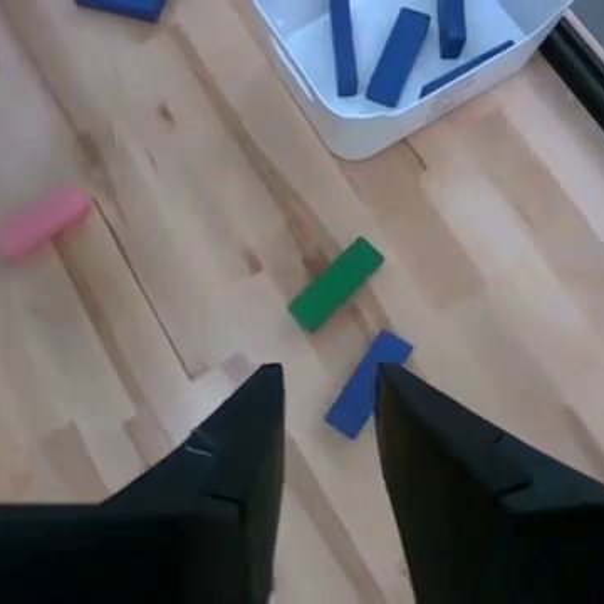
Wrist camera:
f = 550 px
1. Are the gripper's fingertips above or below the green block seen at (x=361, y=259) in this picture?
below
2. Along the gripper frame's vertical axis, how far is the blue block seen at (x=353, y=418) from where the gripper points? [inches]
down by 5.8 in
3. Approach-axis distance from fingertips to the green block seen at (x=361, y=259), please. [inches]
about 10.8 in
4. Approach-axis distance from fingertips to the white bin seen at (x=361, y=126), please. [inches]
about 10.8 in
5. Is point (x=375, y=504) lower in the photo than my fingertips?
yes
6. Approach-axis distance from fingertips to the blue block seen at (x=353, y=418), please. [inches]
about 8.5 in
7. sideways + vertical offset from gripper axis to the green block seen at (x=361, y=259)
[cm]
right by 4.0 cm, down by 5.4 cm
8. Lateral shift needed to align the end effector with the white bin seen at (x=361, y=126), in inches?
right by 1.4 in
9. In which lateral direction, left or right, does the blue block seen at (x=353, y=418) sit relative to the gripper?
right
